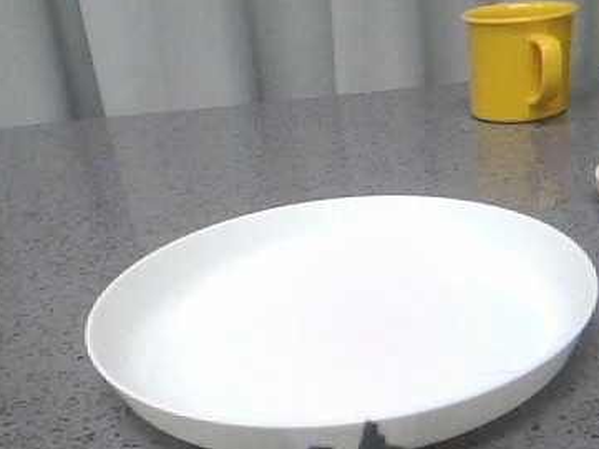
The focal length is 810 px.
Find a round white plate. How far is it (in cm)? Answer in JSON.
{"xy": [282, 327], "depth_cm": 31.9}
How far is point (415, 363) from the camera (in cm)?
28.4
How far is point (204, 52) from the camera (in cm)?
68.5
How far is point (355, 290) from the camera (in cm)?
34.2
